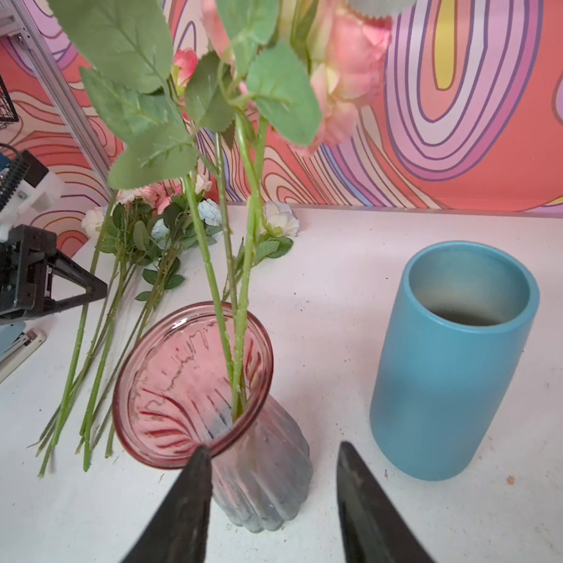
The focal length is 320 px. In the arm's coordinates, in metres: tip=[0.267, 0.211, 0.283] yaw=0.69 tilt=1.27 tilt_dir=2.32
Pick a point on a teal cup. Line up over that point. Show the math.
Teal cup: at (466, 303)
Spot straight below the gripper: below the picture
Offset right in the picture ≈ 0.126 m
Offset up in the picture ≈ 0.124 m
Picture right, in the arm's axes = (cos(yaw), sin(yaw)) = (cos(0.69), sin(0.69)) = (0.771, 0.637)
Picture up, in the arm's axes = (-sin(yaw), cos(yaw)) = (-0.637, 0.771)
Move = offset right · picture right + offset up · picture up = 0.126 · (0.771, 0.637) + 0.124 · (-0.637, 0.771) = (0.018, 0.176) m
Target = tip + move = (0.267, 0.211) + (0.018, 0.176) = (0.285, 0.387) m
Length of the move = √(0.018² + 0.176²) = 0.177 m
Lined up before moving (within 0.02 m)? 0.177 ≥ 0.02, so no
